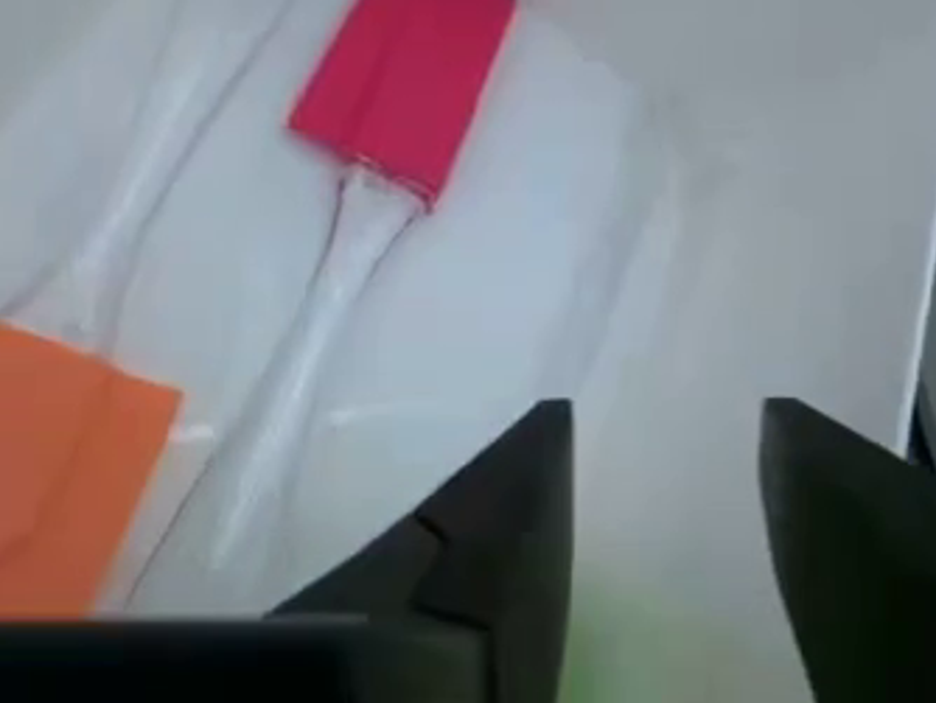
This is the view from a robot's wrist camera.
(1) Is the pixel column number of the white bin @ (668, 259) higher than that of the image's centre column?
Solution: Yes.
(2) Which way should the gripper drift, right or left, to steer clear of the white bin @ (668, 259)?
Solution: Left.
